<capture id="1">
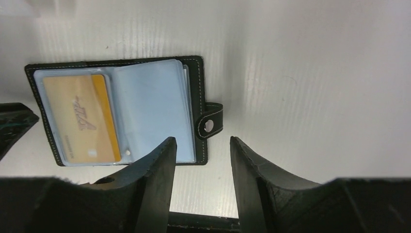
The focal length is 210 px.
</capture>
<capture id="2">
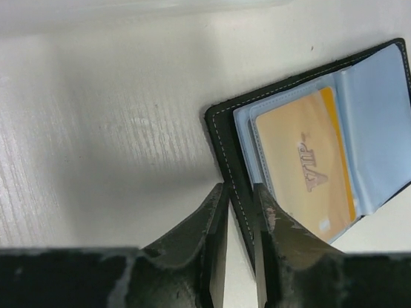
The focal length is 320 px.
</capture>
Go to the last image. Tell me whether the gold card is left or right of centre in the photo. Right
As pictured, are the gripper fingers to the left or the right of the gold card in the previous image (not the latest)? Right
